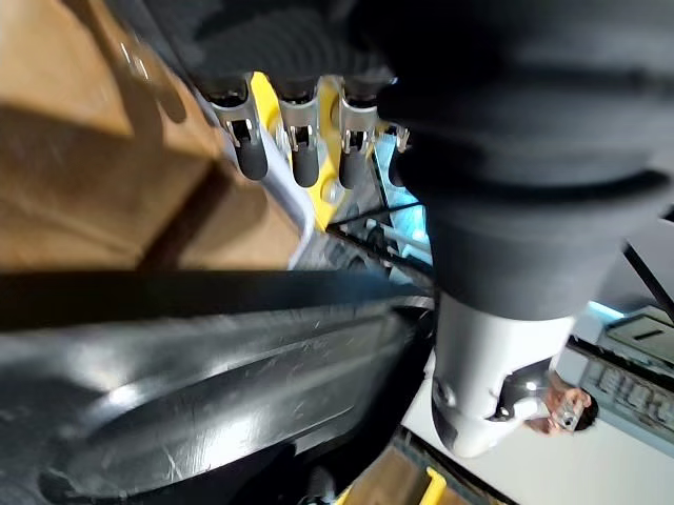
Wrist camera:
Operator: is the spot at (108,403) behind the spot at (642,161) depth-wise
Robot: Yes
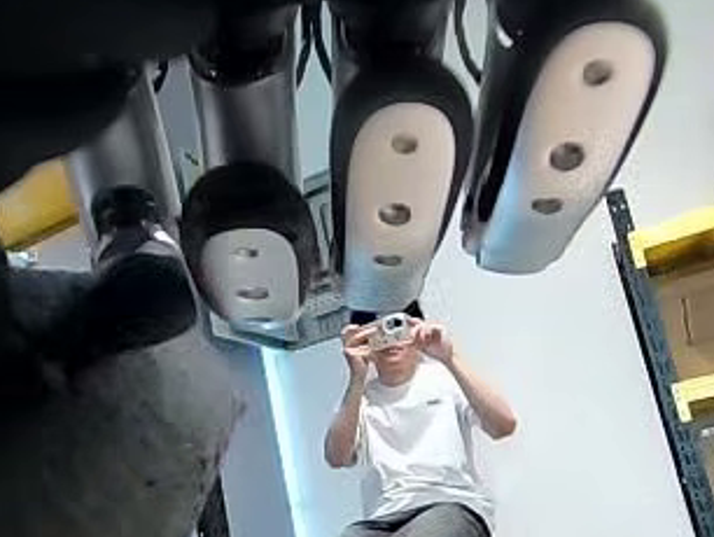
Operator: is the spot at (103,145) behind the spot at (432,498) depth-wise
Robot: No
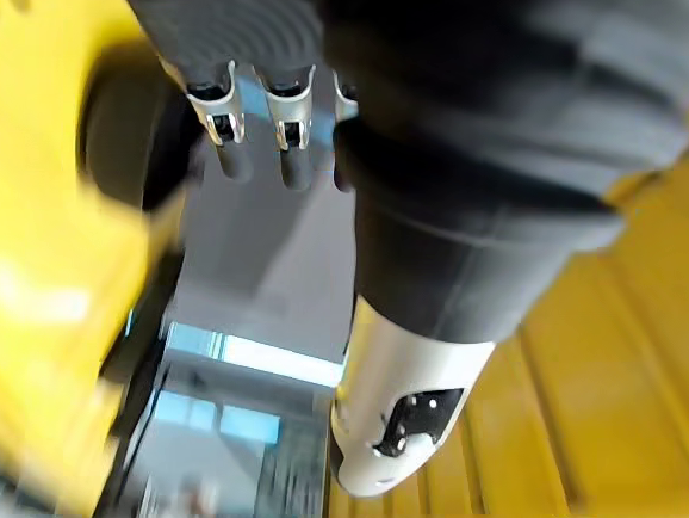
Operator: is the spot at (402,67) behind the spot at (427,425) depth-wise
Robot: No
